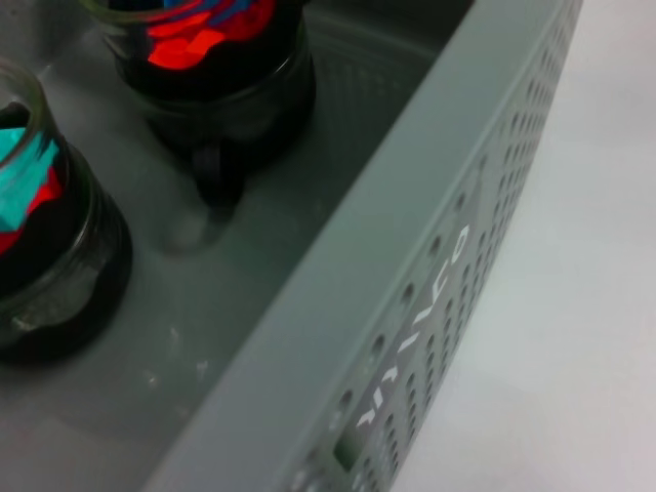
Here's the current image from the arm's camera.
What's the range from the camera to the spot at (357, 281)?
[A] 27 mm [B] 101 mm [C] 65 mm [D] 42 mm
=> [C]
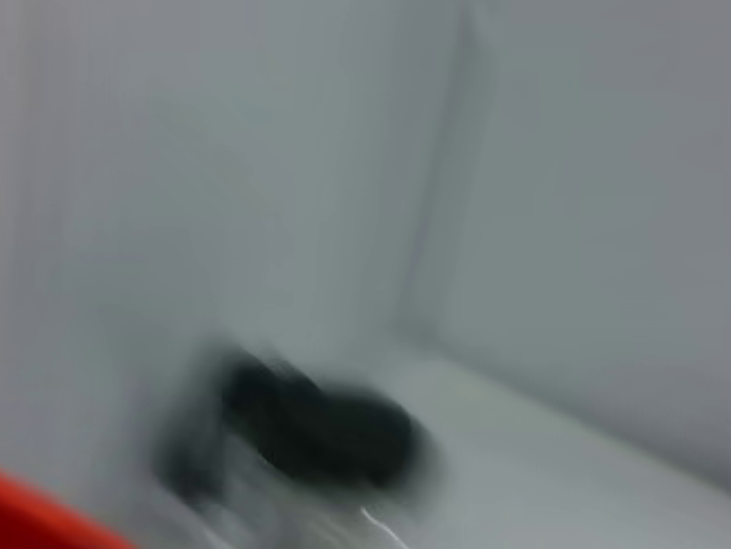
What's the range from the camera to the spot at (167, 110)?
[A] 569 mm [B] 172 mm [C] 313 mm
=> [A]
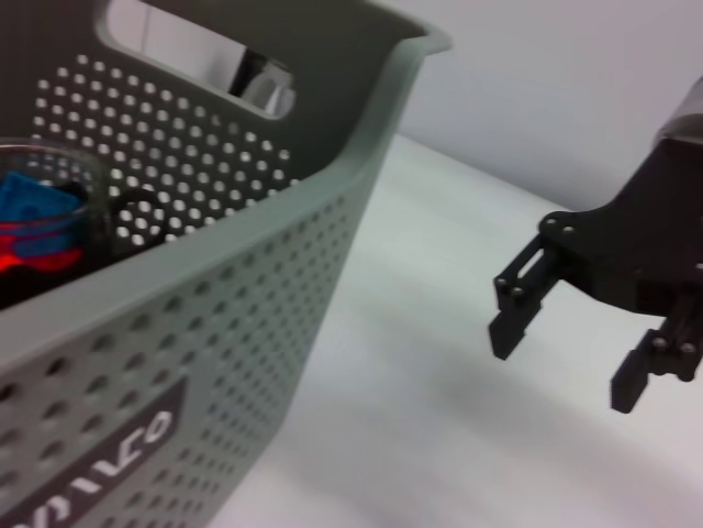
What's the range from the camera to the spot at (578, 341)?
[A] 333 mm [B] 490 mm
=> [B]
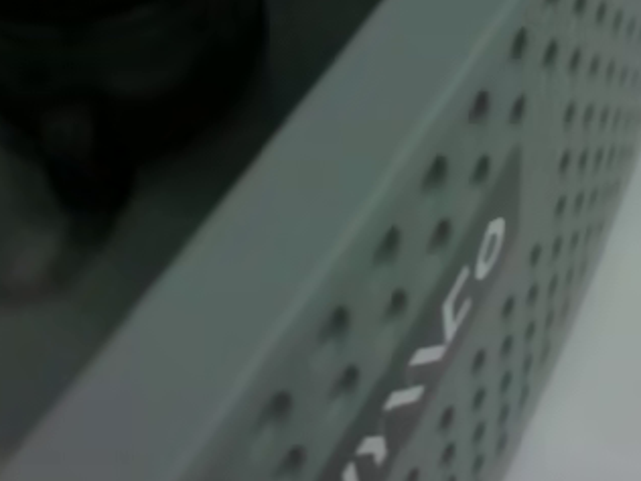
What's the range from the camera to the spot at (639, 341)?
[A] 1044 mm [B] 518 mm [C] 257 mm [D] 2105 mm
=> [C]
